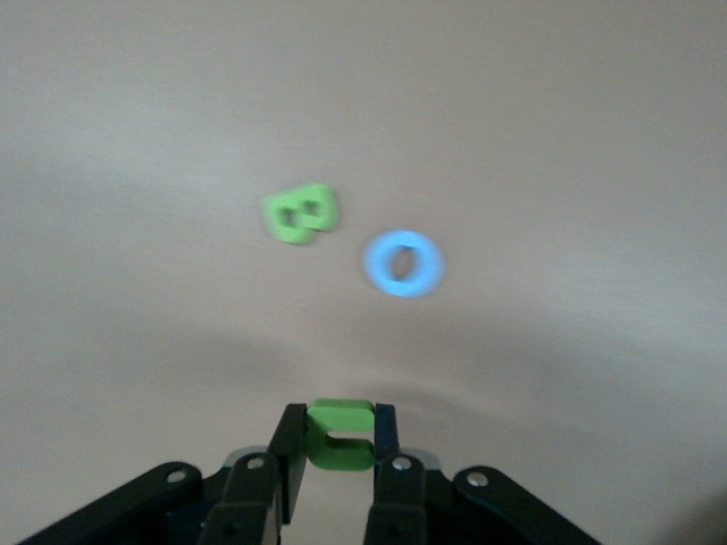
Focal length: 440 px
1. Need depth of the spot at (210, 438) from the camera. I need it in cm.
Somewhere near 21.8 cm.
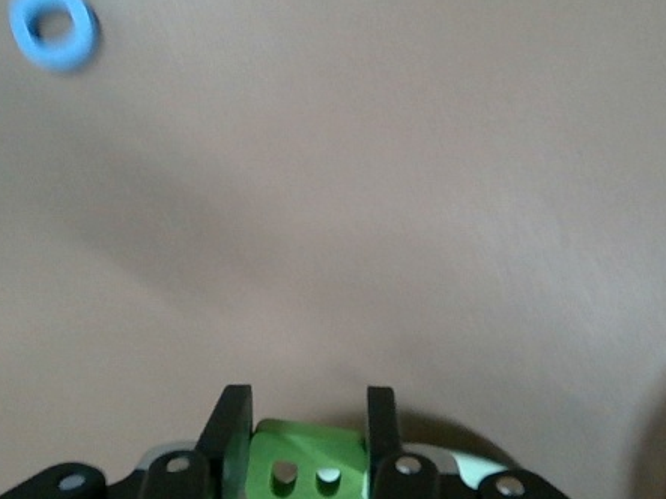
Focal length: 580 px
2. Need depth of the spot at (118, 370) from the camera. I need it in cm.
Somewhere near 26.9 cm.
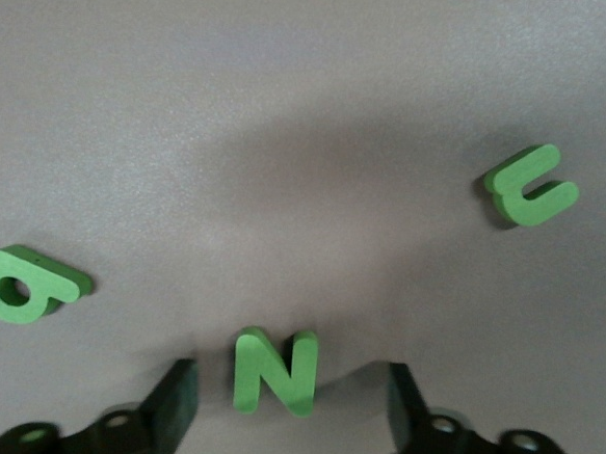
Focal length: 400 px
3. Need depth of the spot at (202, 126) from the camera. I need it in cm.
Somewhere near 13.8 cm.
